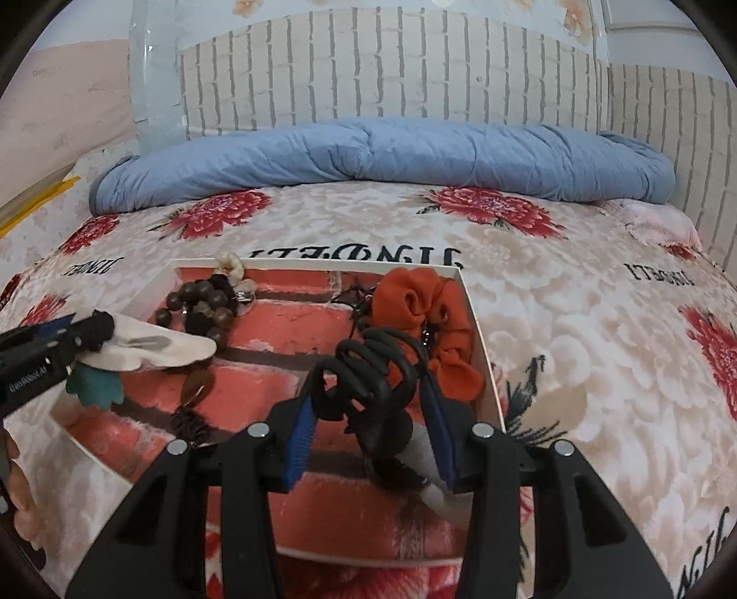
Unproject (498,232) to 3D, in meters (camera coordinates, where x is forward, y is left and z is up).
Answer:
(0.373, -0.187, 0.101)

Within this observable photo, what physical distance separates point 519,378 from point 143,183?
0.975 meters

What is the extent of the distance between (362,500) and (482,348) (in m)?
0.123

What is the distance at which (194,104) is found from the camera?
2.586 feet

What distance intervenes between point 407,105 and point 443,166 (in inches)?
18.99

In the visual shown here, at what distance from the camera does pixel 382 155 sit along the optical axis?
0.575 meters

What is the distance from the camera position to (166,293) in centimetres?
27.4

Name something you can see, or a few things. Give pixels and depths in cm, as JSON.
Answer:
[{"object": "orange scrunchie", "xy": [429, 304], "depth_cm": 18.2}]

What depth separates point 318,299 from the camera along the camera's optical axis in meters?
0.272

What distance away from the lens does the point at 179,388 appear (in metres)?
0.181

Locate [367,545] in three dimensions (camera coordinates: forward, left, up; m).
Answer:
(0.107, 0.001, -0.126)

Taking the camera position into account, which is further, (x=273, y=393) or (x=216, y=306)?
(x=216, y=306)

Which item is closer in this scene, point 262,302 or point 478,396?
point 478,396

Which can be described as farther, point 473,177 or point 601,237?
point 473,177

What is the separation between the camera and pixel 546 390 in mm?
183

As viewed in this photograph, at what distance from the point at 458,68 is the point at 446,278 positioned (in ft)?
3.182

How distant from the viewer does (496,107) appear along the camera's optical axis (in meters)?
0.803

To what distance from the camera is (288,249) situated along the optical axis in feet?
1.176
